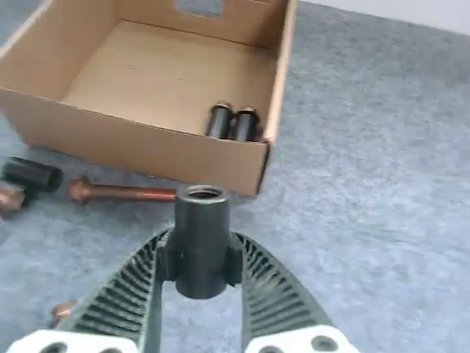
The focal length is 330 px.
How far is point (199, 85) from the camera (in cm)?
30.6
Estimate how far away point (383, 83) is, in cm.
32.7
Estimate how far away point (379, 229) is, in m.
0.235
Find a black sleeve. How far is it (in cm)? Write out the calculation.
Location: (202, 221)
Opposite edges: (197, 299), (203, 185)
Apparent size = √((203 − 197)² + (299 − 185)²) = 114 px
True size ≈ 3.9 cm
Depth = focal length × true size ÷ apparent size = 330 × 3.9 ÷ 114 = 11.3 cm
